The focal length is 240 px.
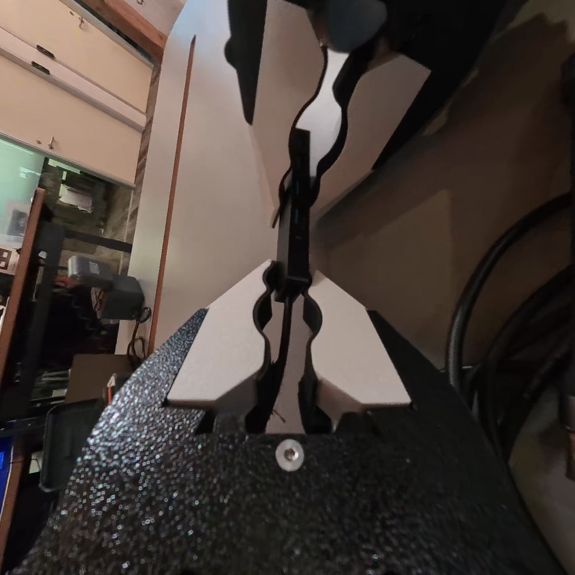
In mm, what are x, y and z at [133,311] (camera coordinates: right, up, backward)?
(-233, -36, -365)

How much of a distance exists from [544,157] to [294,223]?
101 millimetres

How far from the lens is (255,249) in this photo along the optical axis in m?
0.206

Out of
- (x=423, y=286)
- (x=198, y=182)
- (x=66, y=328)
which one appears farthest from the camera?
(x=66, y=328)

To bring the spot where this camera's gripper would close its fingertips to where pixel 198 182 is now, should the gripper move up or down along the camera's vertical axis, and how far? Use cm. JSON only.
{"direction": "up", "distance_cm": 11.7}

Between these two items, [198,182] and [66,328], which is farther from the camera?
[66,328]

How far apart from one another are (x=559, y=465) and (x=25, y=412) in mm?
1685

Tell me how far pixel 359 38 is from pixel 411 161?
5.8 cm

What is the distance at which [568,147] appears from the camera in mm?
89

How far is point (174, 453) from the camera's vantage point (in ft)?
0.163

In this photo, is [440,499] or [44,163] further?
[44,163]

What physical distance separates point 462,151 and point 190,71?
47.7 cm

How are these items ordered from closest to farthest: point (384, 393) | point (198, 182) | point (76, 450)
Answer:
1. point (384, 393)
2. point (76, 450)
3. point (198, 182)

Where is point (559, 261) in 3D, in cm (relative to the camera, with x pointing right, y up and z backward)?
(9.7, 0.9, -8.6)

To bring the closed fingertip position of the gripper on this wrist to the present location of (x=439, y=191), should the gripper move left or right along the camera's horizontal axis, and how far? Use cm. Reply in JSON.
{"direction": "right", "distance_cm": 7.3}

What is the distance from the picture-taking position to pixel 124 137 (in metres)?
3.510

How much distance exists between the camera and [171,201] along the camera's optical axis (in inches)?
14.27

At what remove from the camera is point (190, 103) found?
0.373 meters

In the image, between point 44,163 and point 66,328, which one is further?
point 44,163

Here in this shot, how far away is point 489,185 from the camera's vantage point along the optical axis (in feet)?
0.338

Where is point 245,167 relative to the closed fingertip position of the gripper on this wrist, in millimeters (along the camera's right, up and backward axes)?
(-41, 103, -85)

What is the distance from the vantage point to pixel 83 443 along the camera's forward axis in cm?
23.6

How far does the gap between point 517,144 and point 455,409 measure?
0.110 m

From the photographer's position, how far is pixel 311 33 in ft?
0.288

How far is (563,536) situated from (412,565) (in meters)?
0.084

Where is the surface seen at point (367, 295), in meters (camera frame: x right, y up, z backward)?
(0.044, -0.004, -0.132)

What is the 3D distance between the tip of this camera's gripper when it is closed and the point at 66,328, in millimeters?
1680
